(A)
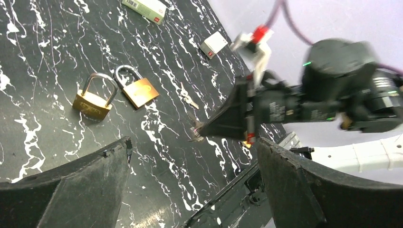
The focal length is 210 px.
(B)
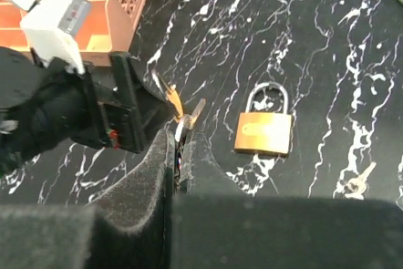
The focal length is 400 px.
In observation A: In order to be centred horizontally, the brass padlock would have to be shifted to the right.
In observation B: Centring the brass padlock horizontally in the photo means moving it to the left.
